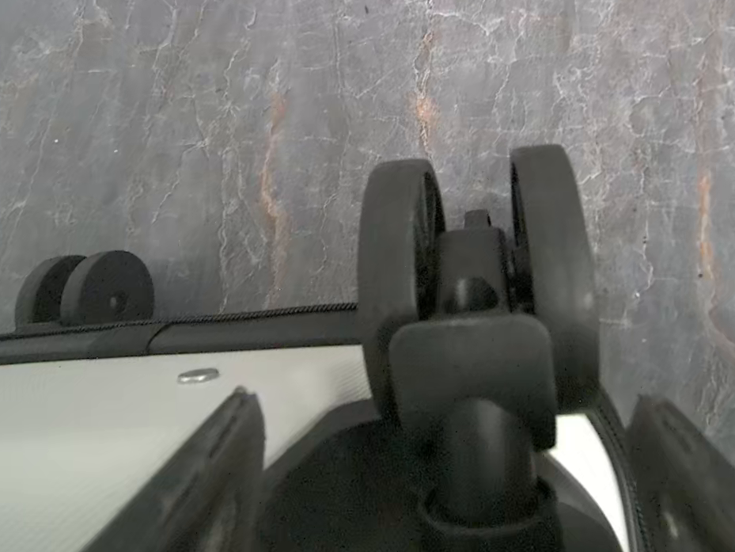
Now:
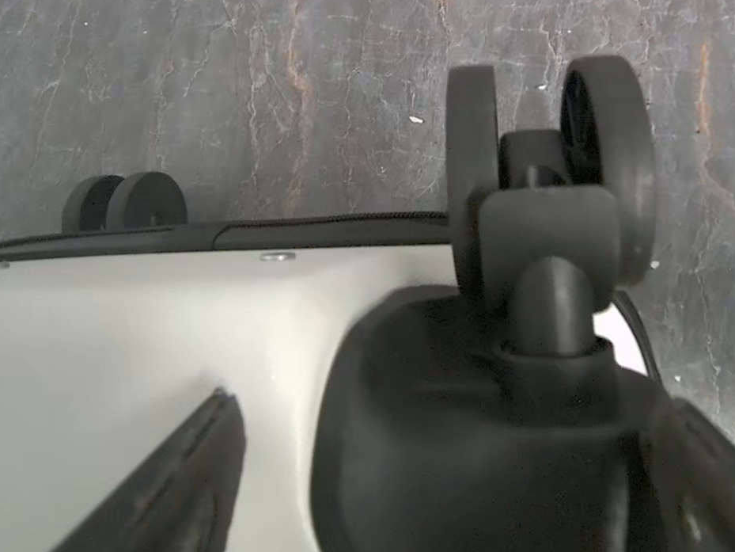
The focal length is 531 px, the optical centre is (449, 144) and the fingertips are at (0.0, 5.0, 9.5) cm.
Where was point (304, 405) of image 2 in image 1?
out of view
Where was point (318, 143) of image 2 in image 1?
[291, 277]
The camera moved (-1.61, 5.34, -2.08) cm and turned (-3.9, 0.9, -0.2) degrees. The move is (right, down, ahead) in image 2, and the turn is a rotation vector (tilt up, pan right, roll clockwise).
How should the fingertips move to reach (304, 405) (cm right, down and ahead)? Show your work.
Same point in image 1: out of view, so can't triangulate
Estimated depth ~ 10.2 cm
Right of the camera ~ -2.8 cm
Down from the camera ~ 4.7 cm
Offset = (right, down, depth) - fingertips = (-2.8, 4.7, 10.2) - (0.0, 5.0, 9.5) = (-2.8, -0.3, 0.7) cm
Between the fingers? maybe
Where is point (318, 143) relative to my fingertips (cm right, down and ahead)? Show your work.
Same point in image 1: (291, 277)
Lens distortion: small, but non-square pixels can throw off triangulation
Estimated depth ~ 34.1 cm
Right of the camera = (x - centre x) * depth / focal length = (318 - 449) * 34.1 / 531 = -8.4 cm
Down from the camera = (y - centre y) * depth / focal length = (143 - 144) * 34.1 / 531 = -0.1 cm
Offset = (right, down, depth) - fingertips = (-8.4, -0.1, 34.1) - (0.0, 5.0, 9.5) = (-8.4, -5.1, 24.6) cm
Between the fingers? no
